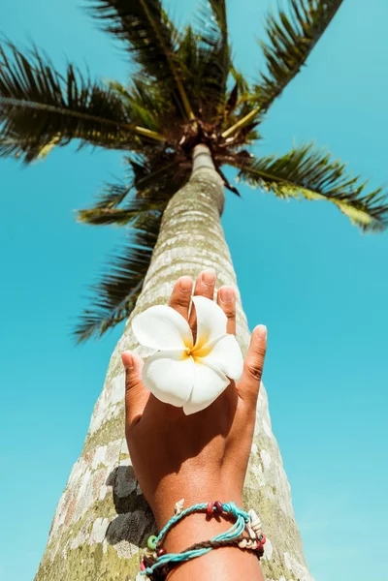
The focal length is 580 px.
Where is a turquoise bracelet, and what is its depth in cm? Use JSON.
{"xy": [217, 539], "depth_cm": 33.1}
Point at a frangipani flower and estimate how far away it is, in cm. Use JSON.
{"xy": [187, 358], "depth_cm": 38.2}
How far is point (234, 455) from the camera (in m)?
0.385
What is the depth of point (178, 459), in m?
0.366
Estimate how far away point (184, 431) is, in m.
0.372
